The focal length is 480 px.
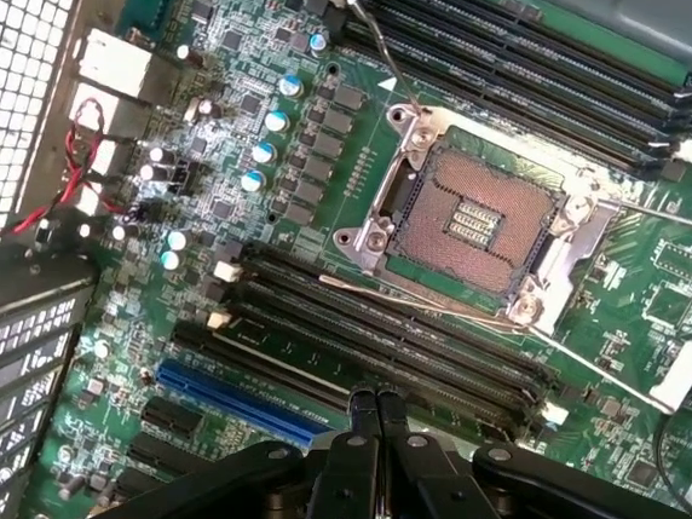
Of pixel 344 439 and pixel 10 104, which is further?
pixel 10 104

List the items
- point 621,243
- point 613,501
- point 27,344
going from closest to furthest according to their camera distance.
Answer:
point 613,501 → point 27,344 → point 621,243

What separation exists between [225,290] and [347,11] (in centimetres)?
12.0

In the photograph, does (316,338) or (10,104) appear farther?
(316,338)

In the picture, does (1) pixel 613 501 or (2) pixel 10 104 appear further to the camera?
(2) pixel 10 104

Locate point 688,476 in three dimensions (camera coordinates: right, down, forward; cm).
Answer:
(15.6, 9.8, 21.6)

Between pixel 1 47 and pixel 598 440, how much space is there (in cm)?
27.2

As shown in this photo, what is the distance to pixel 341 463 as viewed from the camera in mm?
96

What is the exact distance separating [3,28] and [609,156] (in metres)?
0.214

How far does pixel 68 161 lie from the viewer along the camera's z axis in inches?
7.40

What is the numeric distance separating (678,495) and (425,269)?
0.155m

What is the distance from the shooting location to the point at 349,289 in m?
0.204

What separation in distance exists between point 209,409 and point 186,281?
0.204ft

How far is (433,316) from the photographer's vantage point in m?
0.208

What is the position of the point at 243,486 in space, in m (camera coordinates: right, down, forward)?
(-0.019, 0.043, 0.089)

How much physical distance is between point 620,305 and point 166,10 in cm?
22.7

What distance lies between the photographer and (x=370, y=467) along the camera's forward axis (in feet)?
0.310

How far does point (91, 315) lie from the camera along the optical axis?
0.218 m

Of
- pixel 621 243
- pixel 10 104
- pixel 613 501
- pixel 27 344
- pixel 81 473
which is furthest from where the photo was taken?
pixel 81 473

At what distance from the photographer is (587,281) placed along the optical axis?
0.204 metres

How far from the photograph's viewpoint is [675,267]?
7.91 inches

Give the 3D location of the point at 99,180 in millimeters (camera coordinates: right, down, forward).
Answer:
(-101, -32, 194)

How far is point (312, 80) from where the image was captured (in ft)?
0.644
